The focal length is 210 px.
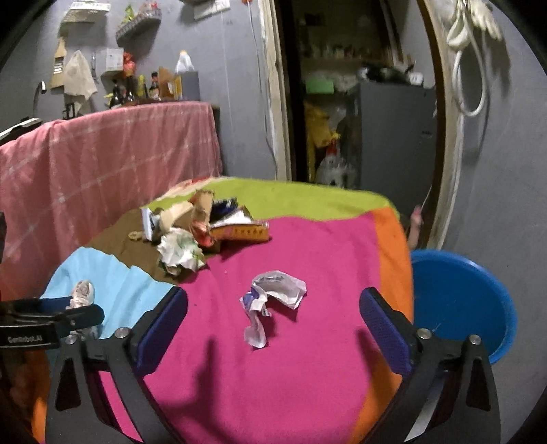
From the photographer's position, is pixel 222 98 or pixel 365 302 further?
pixel 222 98

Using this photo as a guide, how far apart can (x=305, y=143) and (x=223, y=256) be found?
1379 millimetres

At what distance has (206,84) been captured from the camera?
0.69 metres

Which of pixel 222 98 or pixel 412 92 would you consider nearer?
pixel 222 98

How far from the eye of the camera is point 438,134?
63.0 centimetres

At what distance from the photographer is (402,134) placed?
34.89 inches

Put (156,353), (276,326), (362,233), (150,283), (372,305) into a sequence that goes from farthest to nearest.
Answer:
(362,233)
(150,283)
(276,326)
(372,305)
(156,353)

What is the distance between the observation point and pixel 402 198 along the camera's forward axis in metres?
1.03

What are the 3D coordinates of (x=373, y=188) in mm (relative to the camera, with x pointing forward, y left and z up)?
(1063, -550, 190)

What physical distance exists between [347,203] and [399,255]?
112mm

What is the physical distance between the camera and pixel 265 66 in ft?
2.03

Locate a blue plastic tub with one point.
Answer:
(462, 301)

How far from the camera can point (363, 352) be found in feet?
0.35

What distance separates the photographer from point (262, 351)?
121mm

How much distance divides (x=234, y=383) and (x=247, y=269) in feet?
0.35

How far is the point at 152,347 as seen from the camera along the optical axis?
64 mm

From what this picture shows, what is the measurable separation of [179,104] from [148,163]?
22.1cm

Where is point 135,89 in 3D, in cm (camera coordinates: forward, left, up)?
(60.6, 57.5, 56.1)
